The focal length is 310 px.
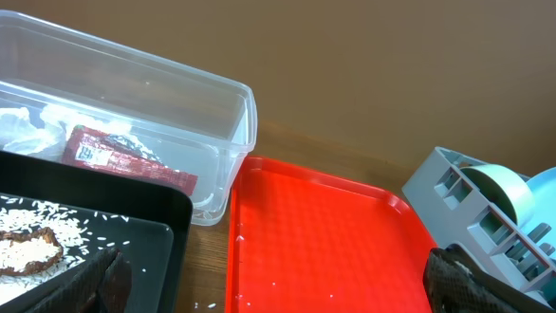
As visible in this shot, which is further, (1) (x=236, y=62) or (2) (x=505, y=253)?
(1) (x=236, y=62)

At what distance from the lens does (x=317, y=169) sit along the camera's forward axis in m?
0.532

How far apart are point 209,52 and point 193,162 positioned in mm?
326

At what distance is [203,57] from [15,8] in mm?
304

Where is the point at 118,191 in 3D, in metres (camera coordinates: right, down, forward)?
(-0.152, 0.033, 0.292)

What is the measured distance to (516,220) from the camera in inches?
16.18

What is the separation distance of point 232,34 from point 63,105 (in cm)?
35.1

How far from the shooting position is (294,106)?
61.7cm

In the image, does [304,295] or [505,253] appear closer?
[304,295]

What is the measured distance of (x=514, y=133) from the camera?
68.7 cm

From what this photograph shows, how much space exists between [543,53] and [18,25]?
2.827ft

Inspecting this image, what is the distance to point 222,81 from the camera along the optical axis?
0.424 m

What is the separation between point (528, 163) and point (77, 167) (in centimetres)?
90.9

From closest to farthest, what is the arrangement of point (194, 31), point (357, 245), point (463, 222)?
point (357, 245), point (463, 222), point (194, 31)

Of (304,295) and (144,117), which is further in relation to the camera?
(144,117)

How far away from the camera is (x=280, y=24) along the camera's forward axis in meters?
0.535

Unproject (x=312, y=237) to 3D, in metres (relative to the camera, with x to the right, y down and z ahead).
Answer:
(0.042, 0.099, 0.376)

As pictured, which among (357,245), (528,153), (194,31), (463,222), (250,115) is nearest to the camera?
(250,115)

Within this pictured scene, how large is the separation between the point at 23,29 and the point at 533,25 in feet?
2.668

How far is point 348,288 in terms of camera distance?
1.077ft

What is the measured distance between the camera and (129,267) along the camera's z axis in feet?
0.313

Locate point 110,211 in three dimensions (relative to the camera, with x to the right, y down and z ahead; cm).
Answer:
(-16.3, 5.3, 29.8)

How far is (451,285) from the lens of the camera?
80mm
